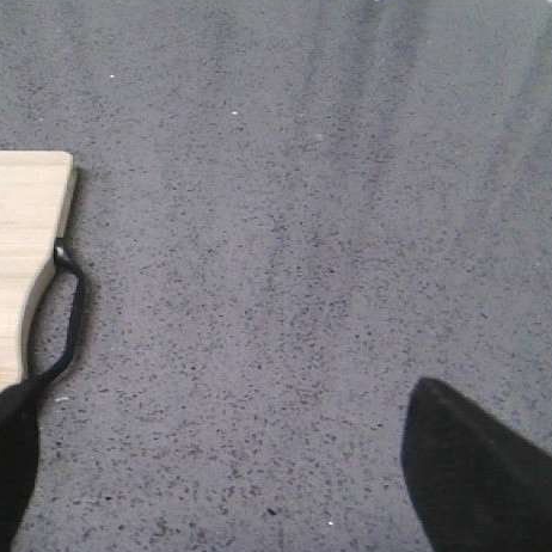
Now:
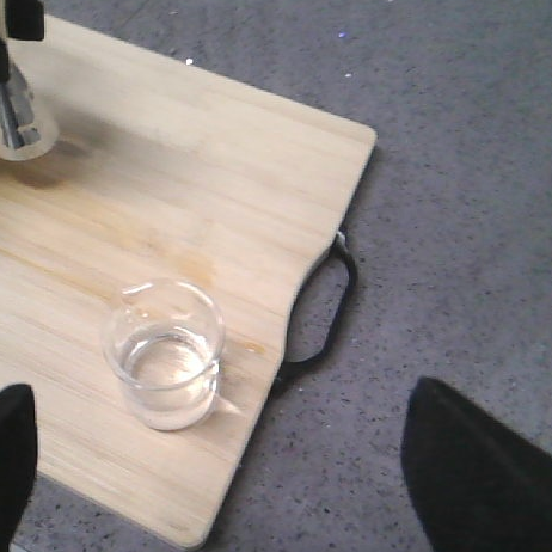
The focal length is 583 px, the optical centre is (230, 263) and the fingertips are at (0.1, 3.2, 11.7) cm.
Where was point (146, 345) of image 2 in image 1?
out of view
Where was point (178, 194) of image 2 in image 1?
out of view
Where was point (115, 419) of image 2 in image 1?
out of view
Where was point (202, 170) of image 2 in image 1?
out of view
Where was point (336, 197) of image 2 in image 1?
[45, 217]
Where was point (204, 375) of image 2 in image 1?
out of view
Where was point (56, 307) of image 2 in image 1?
out of view
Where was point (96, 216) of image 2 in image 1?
out of view
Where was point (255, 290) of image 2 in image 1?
out of view
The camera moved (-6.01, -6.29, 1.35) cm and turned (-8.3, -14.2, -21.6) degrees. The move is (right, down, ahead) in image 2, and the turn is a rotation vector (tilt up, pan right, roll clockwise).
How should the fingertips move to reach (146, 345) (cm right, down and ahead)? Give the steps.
Match in image 1: out of view, so can't triangulate
Depth by eye ≈ 29.0 cm
Right of the camera = (x - centre x) * depth / focal length = (146 - 230) * 29.0 / 583 = -4.2 cm
Down from the camera = (y - centre y) * depth / focal length = (345 - 263) * 29.0 / 583 = 4.1 cm
Offset = (right, down, depth) - fingertips = (-4.2, 4.1, 29.0) - (0.1, 3.2, 11.7) = (-4.3, 0.9, 17.3) cm
Between the fingers? no
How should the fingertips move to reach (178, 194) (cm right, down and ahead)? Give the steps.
Match in image 1: out of view, so can't triangulate
Depth by eye ≈ 34.5 cm
Right of the camera = (x - centre x) * depth / focal length = (178 - 230) * 34.5 / 583 = -3.1 cm
Down from the camera = (y - centre y) * depth / focal length = (194 - 263) * 34.5 / 583 = -4.1 cm
Offset = (right, down, depth) - fingertips = (-3.1, -4.1, 34.5) - (0.1, 3.2, 11.7) = (-3.2, -7.3, 22.8) cm
Between the fingers? no
